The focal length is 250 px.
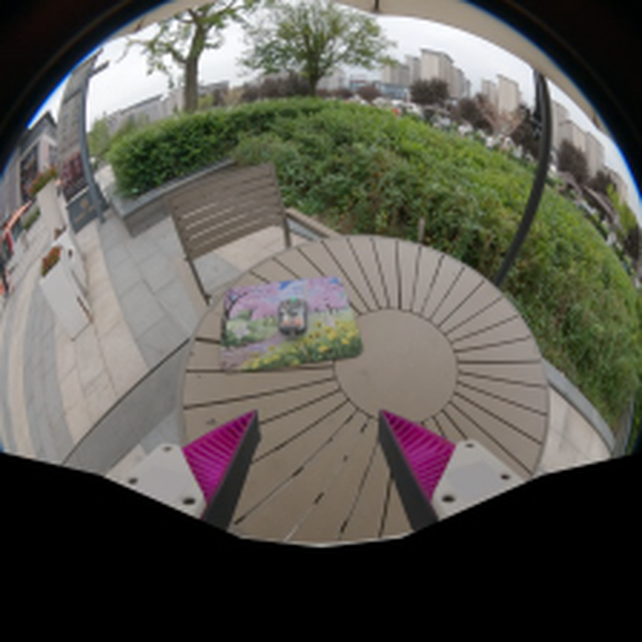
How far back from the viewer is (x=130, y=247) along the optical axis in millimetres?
2084

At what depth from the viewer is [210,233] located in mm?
924

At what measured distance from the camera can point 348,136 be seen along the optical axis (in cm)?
217.5

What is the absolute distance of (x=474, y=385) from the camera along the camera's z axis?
16.61 inches

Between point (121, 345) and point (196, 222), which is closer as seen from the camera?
point (196, 222)

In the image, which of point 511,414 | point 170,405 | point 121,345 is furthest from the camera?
point 121,345

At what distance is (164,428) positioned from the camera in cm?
105.8

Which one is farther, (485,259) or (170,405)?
(485,259)

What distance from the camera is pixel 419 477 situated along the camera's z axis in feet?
0.26

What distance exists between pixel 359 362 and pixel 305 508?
277mm

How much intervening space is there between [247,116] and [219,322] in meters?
3.69

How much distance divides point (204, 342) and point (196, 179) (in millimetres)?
2879

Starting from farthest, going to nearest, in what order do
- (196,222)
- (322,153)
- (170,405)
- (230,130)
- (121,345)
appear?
(230,130) → (322,153) → (121,345) → (170,405) → (196,222)

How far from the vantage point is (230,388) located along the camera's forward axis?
41.4 centimetres

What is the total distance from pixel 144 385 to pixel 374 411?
4.654 ft

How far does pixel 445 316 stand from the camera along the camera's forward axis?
53.3 cm

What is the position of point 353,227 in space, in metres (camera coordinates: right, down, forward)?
(0.287, -0.812, 2.098)

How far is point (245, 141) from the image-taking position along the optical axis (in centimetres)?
223.2

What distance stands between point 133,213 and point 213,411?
2.94m

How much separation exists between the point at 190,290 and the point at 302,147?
2.28 m

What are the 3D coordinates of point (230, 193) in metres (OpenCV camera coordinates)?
(-0.381, -0.532, 0.909)

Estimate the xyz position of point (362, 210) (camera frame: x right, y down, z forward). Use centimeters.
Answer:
(35.0, -93.1, 197.8)

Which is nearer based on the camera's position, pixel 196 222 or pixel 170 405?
pixel 196 222
